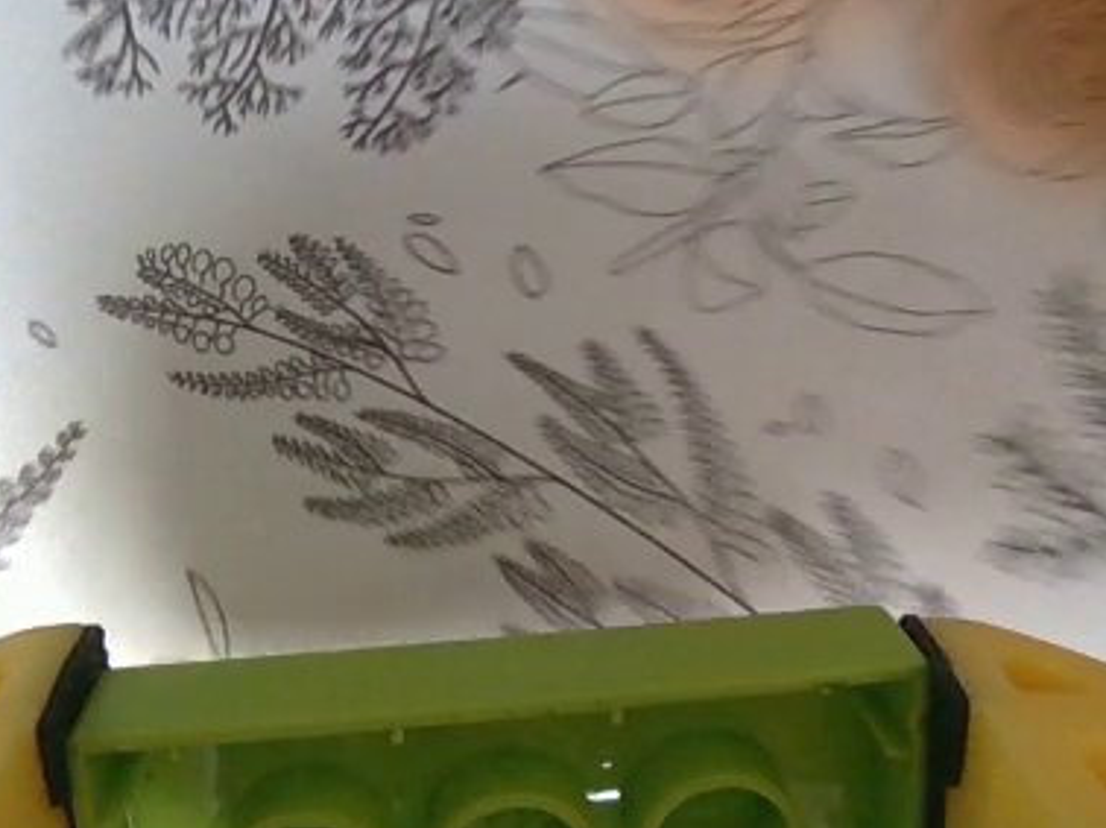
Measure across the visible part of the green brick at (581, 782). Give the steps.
Actual span ≈ 6.1 cm
Opposite edges: (74, 782), (920, 782)
Span in pixels = 920 - 74 = 846 px
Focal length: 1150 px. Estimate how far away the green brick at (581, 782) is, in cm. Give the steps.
Depth = focal length · actual span / span in pixels = 1150 · 6.1 / 846 = 8.3 cm
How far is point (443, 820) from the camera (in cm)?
8.2
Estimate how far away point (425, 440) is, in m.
0.12
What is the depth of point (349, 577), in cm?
12.0
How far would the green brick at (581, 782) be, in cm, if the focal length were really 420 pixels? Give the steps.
Depth = focal length · actual span / span in pixels = 420 · 6.1 / 846 = 3.0 cm
